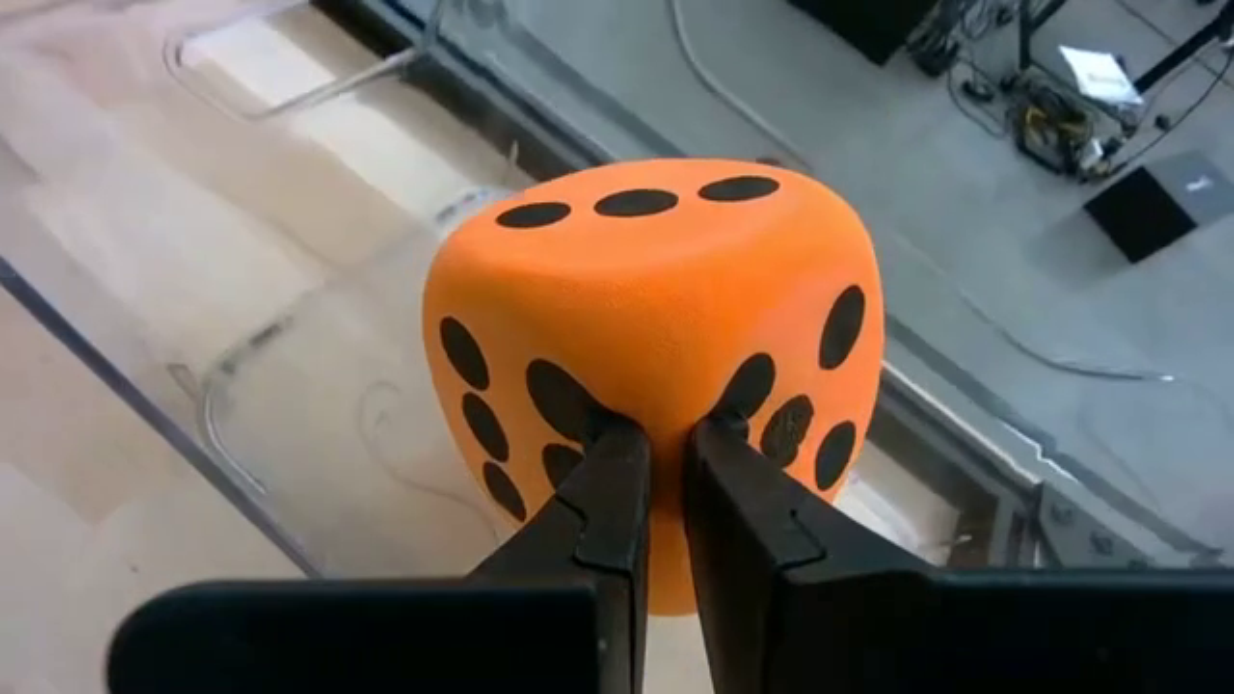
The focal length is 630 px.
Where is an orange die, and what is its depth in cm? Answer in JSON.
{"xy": [652, 292], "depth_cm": 10.0}
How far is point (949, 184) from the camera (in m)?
2.058
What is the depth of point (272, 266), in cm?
20.5
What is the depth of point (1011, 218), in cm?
208.9
